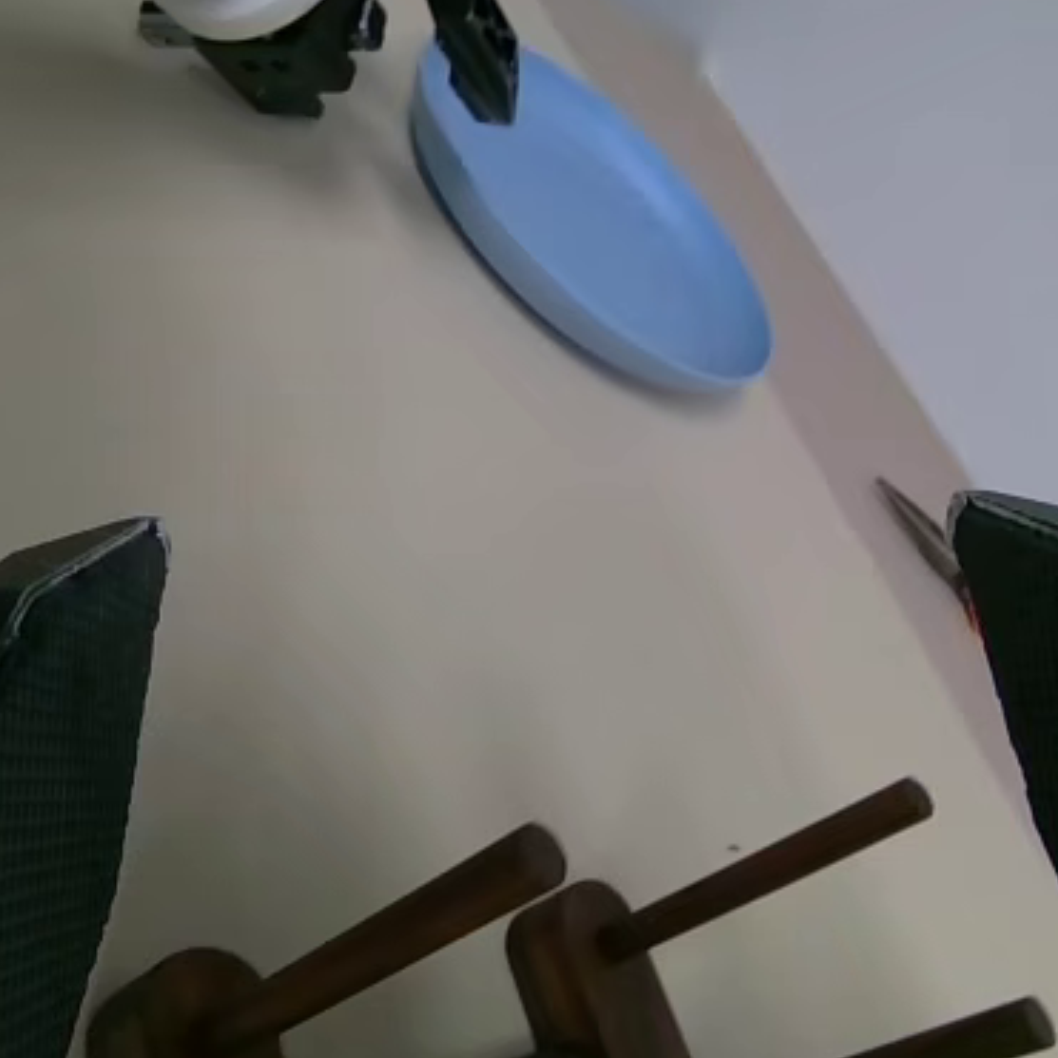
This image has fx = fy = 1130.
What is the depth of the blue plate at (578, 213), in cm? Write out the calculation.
Actual size ≈ 18.2 cm
Endpoints: (425, 60), (746, 381)
Apparent size = sqrt((746 - 425)^2 + (381 - 60)^2) = 454 px
Distance = focal length * actual size / apparent size = 1130 * 18.2 / 454 = 45.3 cm
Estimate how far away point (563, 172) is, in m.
0.500
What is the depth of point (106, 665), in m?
0.086
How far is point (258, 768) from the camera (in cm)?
22.8
